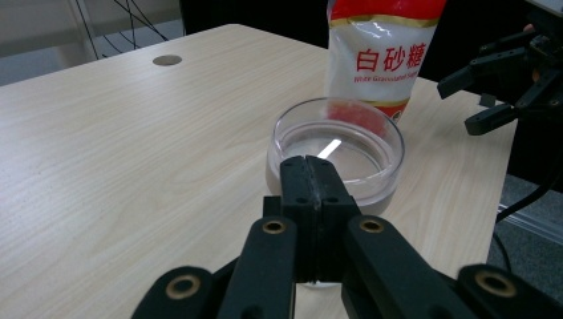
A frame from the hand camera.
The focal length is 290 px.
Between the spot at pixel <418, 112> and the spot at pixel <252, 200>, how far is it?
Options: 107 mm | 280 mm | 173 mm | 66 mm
280 mm

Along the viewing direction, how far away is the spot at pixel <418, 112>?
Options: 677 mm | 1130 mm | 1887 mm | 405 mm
405 mm

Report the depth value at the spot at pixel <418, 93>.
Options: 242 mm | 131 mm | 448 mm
448 mm

